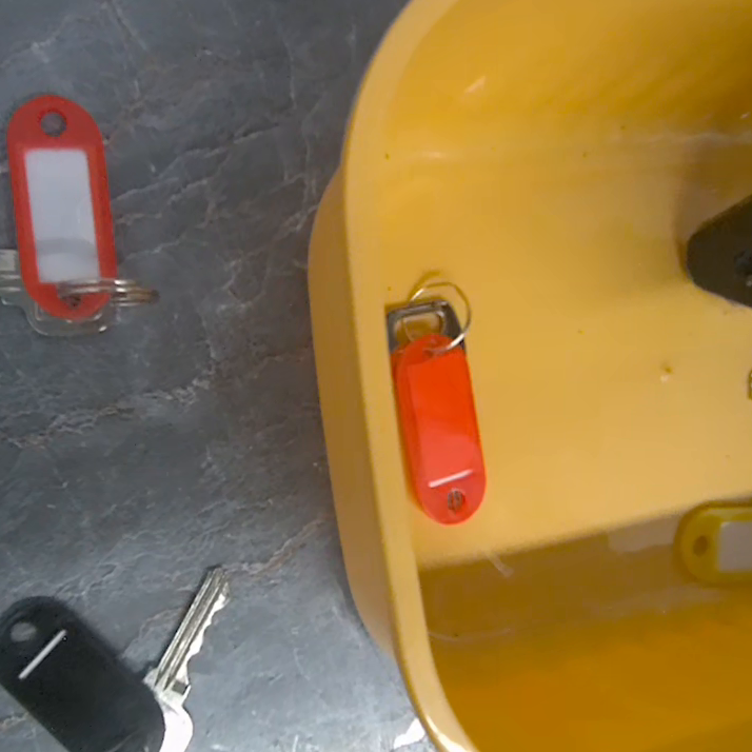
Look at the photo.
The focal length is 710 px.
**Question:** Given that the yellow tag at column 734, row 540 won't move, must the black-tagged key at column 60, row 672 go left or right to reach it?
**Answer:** right

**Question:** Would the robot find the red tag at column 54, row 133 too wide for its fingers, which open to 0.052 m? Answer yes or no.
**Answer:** no

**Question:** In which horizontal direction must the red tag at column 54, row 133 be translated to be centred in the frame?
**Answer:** right

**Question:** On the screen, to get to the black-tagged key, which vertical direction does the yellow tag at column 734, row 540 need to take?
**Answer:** down

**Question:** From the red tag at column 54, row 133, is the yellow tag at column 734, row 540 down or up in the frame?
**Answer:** down

